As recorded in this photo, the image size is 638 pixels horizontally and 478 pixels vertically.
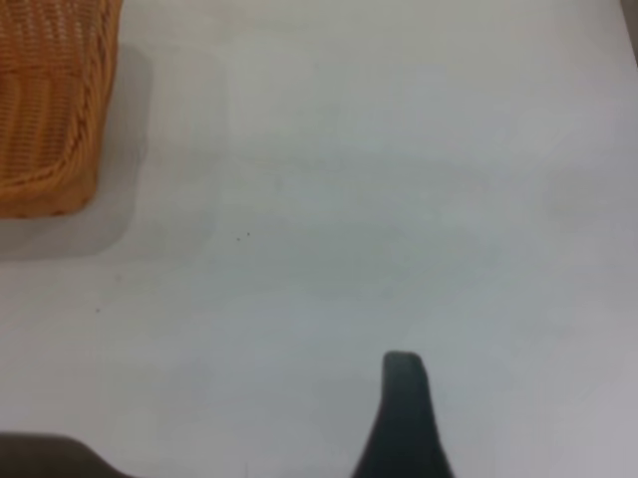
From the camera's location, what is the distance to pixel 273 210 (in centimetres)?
47.6

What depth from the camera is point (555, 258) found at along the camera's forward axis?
46.9 centimetres

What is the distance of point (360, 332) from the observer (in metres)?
0.437

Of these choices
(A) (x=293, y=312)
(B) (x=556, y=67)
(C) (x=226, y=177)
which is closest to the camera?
(A) (x=293, y=312)

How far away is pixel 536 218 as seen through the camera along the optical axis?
1.583 ft

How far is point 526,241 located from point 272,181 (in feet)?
0.672

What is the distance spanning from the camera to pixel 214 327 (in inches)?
17.09

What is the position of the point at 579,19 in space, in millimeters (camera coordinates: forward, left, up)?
(575, -250, 211)

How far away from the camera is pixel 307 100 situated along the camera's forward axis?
523 mm

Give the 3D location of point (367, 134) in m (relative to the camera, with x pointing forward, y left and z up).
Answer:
(0.510, -0.045, 0.092)

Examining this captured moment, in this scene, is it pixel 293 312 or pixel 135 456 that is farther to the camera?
pixel 293 312

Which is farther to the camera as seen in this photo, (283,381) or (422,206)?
(422,206)

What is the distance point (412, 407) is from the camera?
0.102 meters

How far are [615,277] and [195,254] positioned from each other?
31.8cm

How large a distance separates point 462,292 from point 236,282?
0.168 meters

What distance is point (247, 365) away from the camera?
423 mm

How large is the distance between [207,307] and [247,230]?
0.223ft

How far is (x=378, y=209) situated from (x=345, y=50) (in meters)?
0.164

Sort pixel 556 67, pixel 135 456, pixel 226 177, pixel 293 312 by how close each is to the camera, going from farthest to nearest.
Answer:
pixel 556 67 > pixel 226 177 > pixel 293 312 > pixel 135 456

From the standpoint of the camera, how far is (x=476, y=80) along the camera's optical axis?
539mm

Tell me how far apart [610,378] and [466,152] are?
0.204 m

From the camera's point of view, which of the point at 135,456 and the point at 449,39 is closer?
the point at 135,456

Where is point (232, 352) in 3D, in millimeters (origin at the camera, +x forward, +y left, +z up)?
(427, 57, -76)
